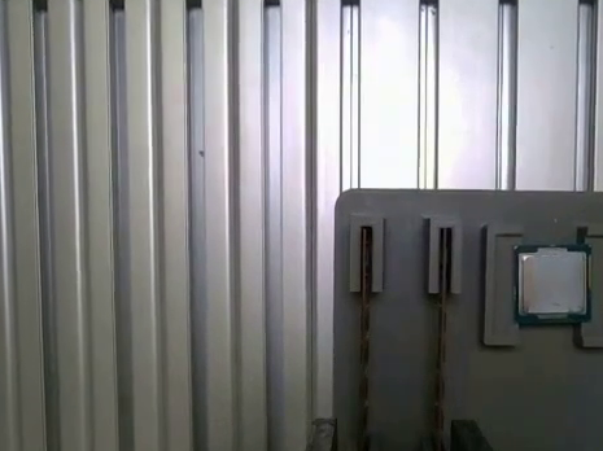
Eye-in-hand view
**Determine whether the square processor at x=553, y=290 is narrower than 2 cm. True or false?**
False.

